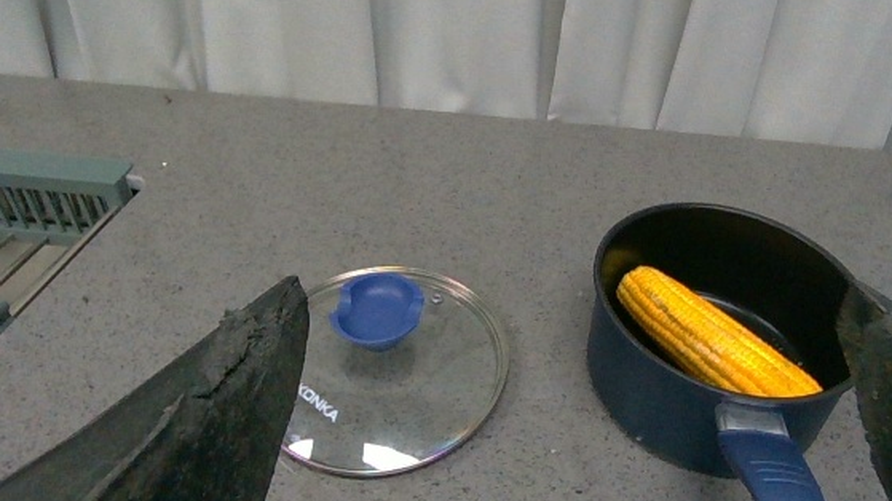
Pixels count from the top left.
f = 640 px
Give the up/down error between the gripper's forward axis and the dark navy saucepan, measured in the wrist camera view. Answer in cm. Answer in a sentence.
That's 19.0 centimetres down, gripper frame.
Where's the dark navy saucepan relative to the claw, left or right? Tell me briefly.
Right.
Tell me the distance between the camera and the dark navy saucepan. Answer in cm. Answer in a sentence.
The dark navy saucepan sits about 28.1 centimetres away.
